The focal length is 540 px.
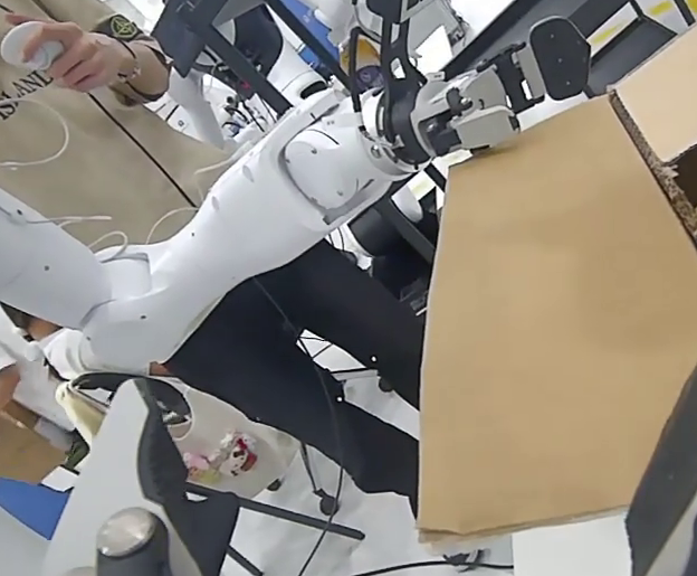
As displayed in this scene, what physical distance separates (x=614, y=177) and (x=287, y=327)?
74.3cm

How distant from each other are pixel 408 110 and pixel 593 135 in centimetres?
18.0

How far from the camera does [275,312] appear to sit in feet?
3.088

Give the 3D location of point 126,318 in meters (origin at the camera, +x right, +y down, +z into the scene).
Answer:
(-0.249, 0.040, 0.650)

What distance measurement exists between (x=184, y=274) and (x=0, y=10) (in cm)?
49.9

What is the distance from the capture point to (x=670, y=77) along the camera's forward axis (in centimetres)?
27.3

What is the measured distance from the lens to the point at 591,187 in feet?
0.884

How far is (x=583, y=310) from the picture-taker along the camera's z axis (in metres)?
0.208

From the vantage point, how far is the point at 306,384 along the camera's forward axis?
3.099ft

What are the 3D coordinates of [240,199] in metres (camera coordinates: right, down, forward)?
(-0.113, -0.085, 0.588)

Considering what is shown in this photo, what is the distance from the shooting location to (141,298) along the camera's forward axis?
648mm

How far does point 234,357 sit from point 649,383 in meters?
0.782

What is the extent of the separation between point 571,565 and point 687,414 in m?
0.302

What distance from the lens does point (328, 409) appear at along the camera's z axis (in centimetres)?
96.1

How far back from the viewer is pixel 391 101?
467mm

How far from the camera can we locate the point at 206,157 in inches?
36.75

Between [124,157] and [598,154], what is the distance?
75.1cm

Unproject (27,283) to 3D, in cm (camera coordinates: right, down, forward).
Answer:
(-32.3, 0.0, 59.7)

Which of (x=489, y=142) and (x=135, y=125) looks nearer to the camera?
(x=489, y=142)
